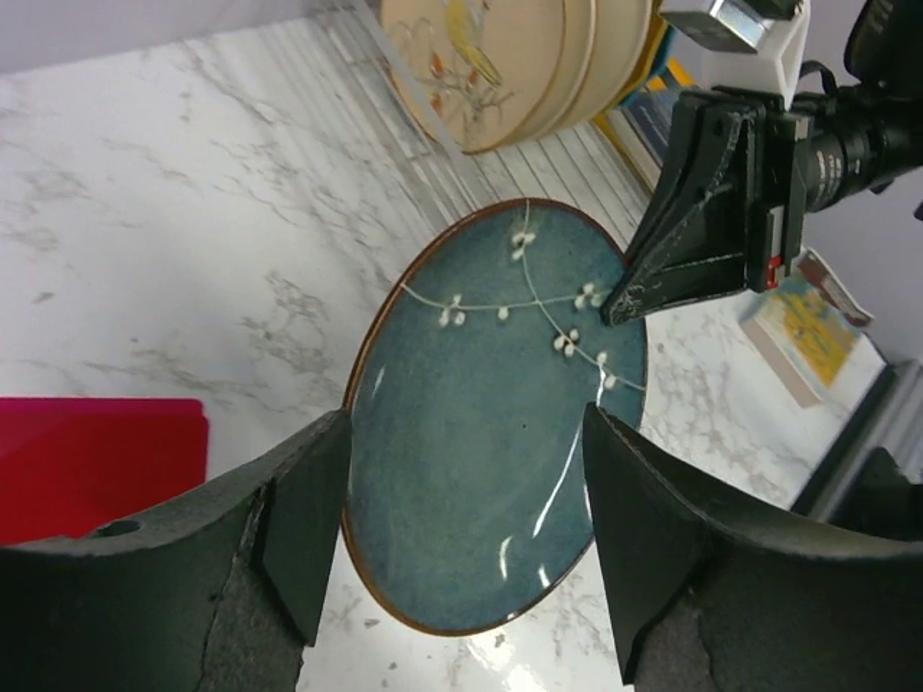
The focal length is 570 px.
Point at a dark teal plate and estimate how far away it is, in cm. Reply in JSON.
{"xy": [488, 349], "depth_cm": 27.1}
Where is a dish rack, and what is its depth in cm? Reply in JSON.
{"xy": [571, 166], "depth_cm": 64.3}
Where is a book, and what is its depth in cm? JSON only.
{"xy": [805, 325], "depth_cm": 69.8}
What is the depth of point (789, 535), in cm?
6.6
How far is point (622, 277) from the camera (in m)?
0.31
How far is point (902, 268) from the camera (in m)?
0.78
